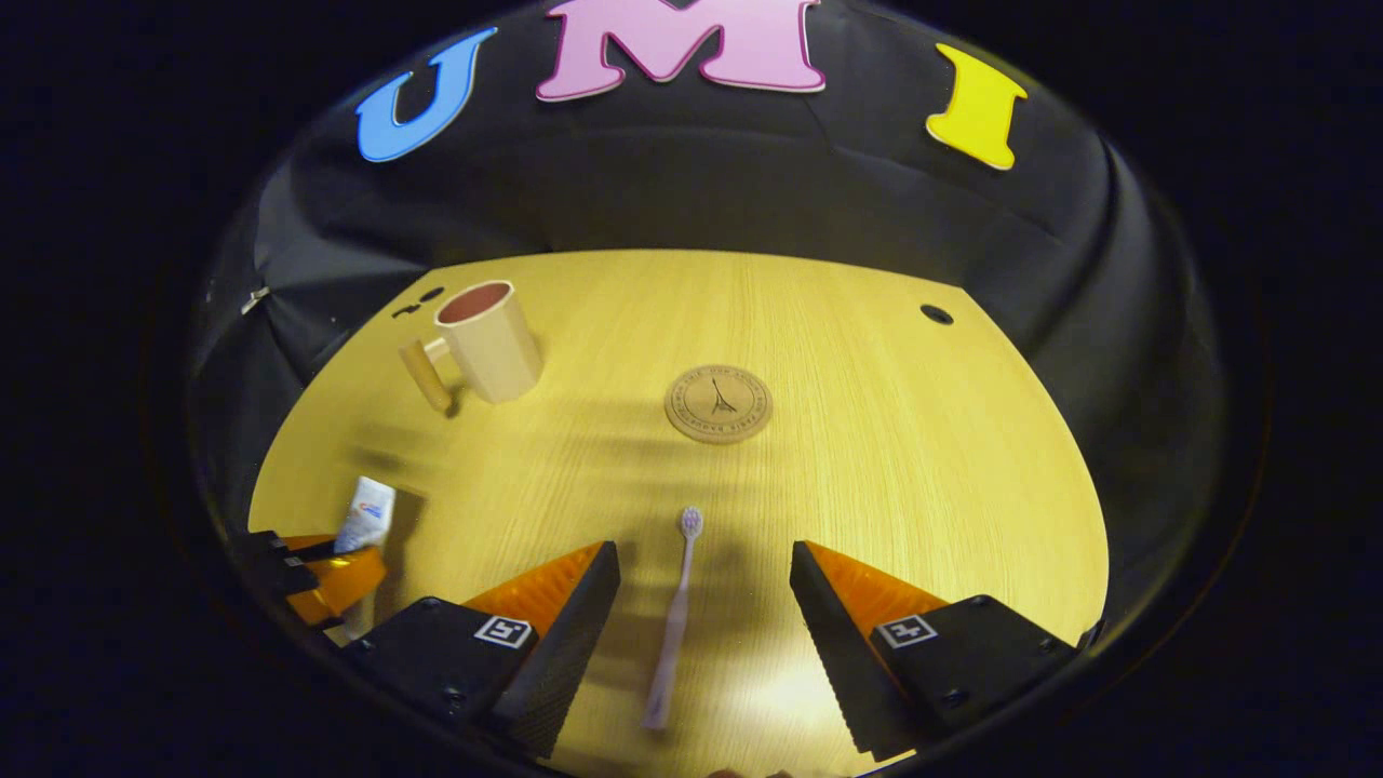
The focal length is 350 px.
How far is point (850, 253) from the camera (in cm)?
46.1
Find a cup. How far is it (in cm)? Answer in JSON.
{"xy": [487, 338], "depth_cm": 23.9}
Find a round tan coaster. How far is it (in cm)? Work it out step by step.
Location: (717, 403)
Endpoints: (665, 404), (771, 404)
Size in the image = 771 - 665 = 106 px
Real size: about 8.9 cm
Distance from the camera = focal length * real size / size in the image = 350 * 8.9 / 106 = 29.4 cm
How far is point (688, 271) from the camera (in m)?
0.47
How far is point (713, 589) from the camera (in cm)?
18.0
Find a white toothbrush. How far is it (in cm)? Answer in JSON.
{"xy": [679, 625], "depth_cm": 16.1}
